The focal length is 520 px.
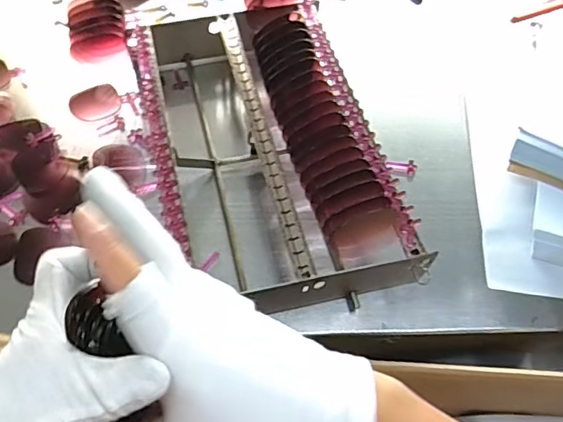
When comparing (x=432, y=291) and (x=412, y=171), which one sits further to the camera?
(x=412, y=171)

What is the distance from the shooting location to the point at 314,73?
44.2cm

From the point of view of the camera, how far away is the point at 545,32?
636mm

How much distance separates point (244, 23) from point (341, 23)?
15.0 cm

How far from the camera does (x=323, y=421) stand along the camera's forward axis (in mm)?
226

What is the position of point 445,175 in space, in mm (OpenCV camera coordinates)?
(159, -35, 519)

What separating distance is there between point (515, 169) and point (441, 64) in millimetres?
167

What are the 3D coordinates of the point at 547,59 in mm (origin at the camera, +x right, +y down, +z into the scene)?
(302, -173, 608)

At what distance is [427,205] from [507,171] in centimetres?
8.2

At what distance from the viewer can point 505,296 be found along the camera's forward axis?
1.502 ft

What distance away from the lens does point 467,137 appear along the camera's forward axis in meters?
0.540

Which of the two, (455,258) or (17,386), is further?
(455,258)

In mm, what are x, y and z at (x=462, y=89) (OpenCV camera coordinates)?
(198, -134, 581)

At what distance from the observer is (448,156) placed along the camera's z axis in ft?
1.736

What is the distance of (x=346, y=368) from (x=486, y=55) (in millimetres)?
502

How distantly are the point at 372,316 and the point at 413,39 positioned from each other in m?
0.356

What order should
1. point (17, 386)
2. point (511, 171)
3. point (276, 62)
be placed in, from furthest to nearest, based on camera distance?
point (511, 171), point (276, 62), point (17, 386)

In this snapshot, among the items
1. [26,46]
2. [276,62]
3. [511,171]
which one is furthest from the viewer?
[26,46]

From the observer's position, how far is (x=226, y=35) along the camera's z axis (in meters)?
0.525

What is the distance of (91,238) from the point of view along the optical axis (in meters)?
0.217

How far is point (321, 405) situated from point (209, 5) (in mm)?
536

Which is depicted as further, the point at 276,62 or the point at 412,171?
the point at 412,171

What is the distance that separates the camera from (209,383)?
224 millimetres
